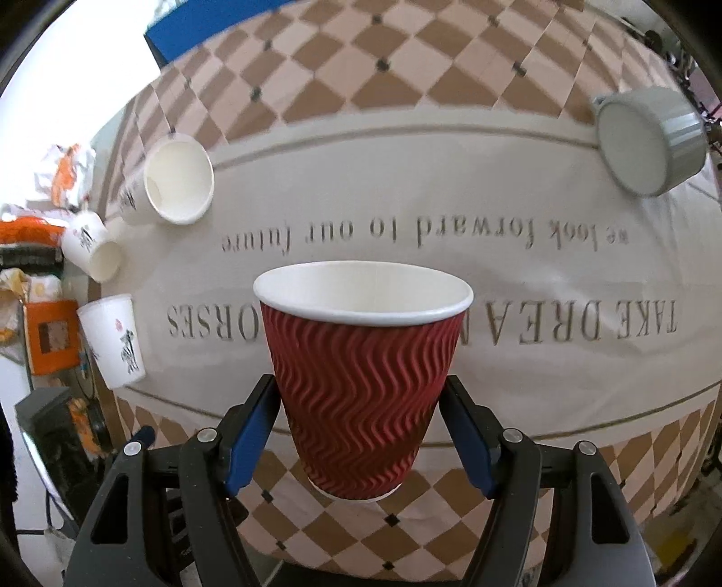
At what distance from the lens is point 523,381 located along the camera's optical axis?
0.539 feet

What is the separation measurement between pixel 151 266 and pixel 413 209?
0.868 ft

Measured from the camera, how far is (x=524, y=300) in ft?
0.531

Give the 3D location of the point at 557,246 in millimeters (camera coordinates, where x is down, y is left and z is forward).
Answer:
(-42, -137, 154)

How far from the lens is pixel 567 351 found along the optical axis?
0.155 meters

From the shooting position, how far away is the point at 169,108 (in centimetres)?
22.6

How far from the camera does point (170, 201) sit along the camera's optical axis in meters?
0.171

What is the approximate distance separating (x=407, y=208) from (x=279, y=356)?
0.135 meters

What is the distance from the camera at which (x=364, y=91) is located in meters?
0.176

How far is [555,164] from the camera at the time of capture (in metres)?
0.148

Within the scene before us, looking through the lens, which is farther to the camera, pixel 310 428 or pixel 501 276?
pixel 501 276

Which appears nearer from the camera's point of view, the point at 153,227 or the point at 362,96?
the point at 362,96

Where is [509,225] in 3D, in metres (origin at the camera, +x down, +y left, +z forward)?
(-0.055, -0.101, 0.161)

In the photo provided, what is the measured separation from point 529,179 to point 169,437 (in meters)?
0.430

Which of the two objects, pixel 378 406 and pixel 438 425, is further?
pixel 438 425

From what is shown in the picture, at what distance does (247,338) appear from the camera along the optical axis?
208mm

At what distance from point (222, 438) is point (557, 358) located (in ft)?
0.661
